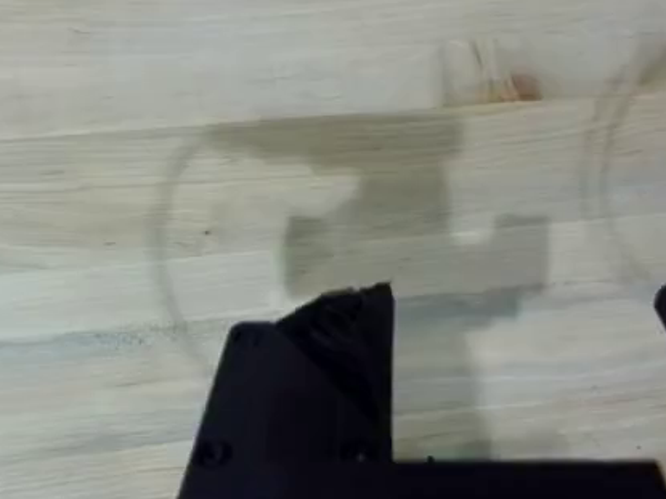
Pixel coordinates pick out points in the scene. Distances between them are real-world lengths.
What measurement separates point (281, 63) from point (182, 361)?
227mm

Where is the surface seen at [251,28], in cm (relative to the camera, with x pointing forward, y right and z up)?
(41.4, -5.6, 15.3)

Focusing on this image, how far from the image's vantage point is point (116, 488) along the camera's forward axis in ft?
1.494

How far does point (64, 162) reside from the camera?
1.398 ft

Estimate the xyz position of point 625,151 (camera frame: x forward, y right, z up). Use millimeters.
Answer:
(422, 220, 74)

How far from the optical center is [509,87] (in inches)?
16.42

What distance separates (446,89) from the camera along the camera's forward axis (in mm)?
418

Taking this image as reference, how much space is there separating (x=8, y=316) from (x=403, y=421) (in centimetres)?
29.6

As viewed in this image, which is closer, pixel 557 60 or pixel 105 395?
pixel 557 60

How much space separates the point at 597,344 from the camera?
0.441 m

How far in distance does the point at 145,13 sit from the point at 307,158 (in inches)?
5.67

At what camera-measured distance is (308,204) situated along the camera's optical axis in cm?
42.9

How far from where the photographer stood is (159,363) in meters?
0.444

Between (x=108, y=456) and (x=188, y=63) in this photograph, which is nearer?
(x=188, y=63)

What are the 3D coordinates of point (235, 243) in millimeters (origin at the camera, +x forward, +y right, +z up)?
(432, -70, 5)

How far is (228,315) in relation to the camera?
0.439 meters

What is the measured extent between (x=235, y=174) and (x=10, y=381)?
22.0 centimetres

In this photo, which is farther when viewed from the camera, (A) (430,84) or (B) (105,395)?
(B) (105,395)

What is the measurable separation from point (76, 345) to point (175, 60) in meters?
0.215

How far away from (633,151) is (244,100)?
28.9 centimetres

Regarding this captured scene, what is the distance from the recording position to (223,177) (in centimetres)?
42.7
